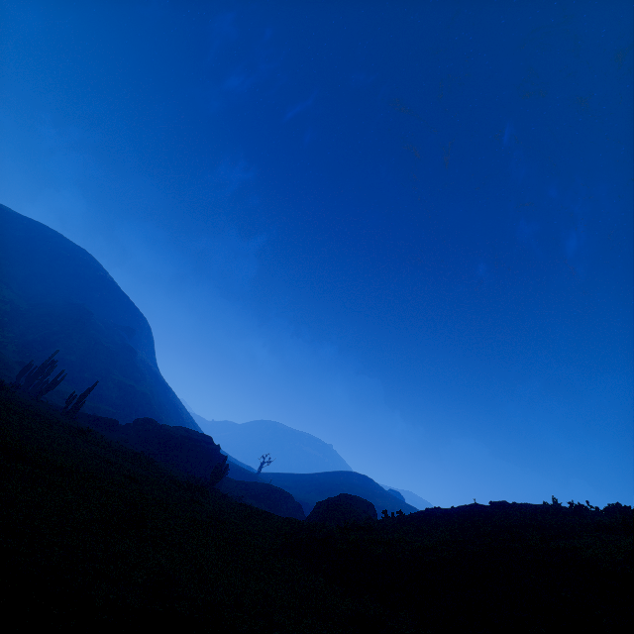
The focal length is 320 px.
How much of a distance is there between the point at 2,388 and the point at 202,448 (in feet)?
77.6

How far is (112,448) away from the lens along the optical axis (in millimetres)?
20531

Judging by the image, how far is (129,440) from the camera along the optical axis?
38.2 metres

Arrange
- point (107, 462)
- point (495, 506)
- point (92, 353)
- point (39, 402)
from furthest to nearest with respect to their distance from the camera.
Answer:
point (92, 353) > point (39, 402) > point (495, 506) > point (107, 462)

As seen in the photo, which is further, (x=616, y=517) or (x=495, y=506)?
(x=495, y=506)

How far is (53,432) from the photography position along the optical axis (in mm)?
13336

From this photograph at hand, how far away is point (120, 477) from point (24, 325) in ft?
259

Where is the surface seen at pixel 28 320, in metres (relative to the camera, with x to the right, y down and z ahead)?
(-62.29, 0.75, 68.38)

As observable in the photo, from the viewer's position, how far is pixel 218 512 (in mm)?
11836

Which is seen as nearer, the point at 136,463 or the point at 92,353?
the point at 136,463

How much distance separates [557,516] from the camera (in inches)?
457

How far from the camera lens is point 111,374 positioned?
237 feet

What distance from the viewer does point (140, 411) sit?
70438 mm

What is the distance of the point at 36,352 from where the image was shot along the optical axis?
62.4 metres

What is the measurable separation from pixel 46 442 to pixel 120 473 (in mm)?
2487

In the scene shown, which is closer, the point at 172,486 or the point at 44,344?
the point at 172,486

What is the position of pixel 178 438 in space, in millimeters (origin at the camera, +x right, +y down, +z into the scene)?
(-17151, 15061, 39344)

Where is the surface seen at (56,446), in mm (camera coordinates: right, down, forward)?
(-8338, 4145, 10164)

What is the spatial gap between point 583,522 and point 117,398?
253ft

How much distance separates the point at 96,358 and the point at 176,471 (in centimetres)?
5620

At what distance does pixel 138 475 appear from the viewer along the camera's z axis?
487 inches

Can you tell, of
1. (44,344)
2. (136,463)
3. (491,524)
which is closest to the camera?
(491,524)

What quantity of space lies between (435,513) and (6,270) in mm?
106033
